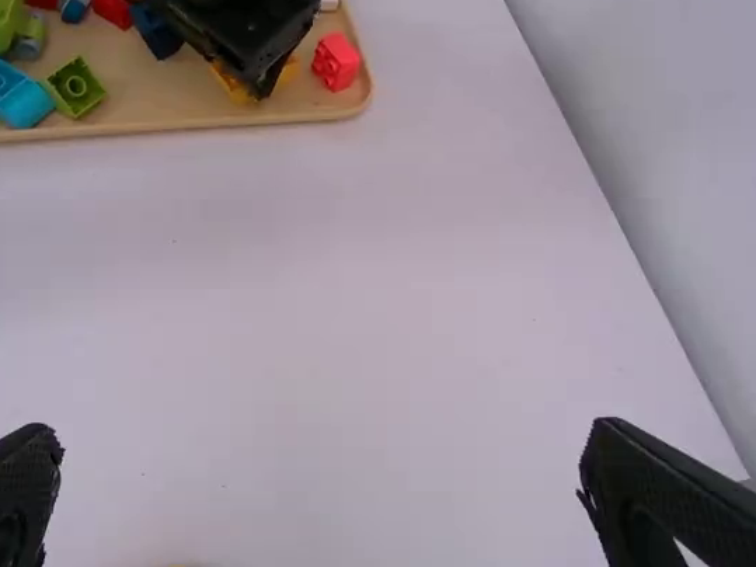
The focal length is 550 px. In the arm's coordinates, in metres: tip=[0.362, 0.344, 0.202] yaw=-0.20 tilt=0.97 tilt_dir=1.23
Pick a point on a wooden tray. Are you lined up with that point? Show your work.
Wooden tray: pixel (153, 117)
Spot straight below the gripper: (243, 522)
Offset right in the image ≈ -0.084 m
Offset up in the image ≈ 0.269 m
Image right, in the arm's axes = (cos(yaw), sin(yaw)) = (cos(-0.20), sin(-0.20)) = (0.980, -0.199)
Image up, in the arm's axes = (-sin(yaw), cos(yaw)) = (0.199, 0.980)
Move = offset right · image right + offset up · image up = -0.084 · (0.980, -0.199) + 0.269 · (0.199, 0.980) = (-0.029, 0.280) m
Target = tip + move = (0.362, 0.344) + (-0.029, 0.280) = (0.333, 0.624) m
Length of the move = √((-0.029)² + 0.280²) = 0.281 m
Lined up (within 0.02 m)? 0.281 ≥ 0.02, so no
